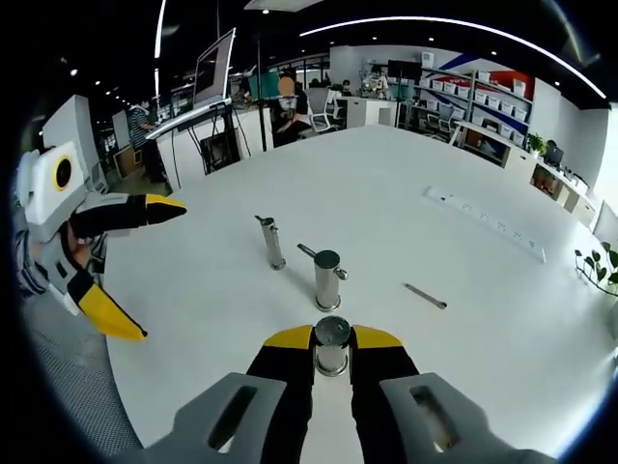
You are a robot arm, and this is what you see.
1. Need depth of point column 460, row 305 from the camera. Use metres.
About 0.178 m from the camera.
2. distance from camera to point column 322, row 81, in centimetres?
441.4 cm from the camera.
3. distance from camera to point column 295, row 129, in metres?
Estimated at 2.153 m.
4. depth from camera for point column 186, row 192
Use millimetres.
Its depth is about 383 mm.
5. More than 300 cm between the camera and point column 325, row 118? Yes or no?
no
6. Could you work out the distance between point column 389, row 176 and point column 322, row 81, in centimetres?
It comes to 572.0 cm.
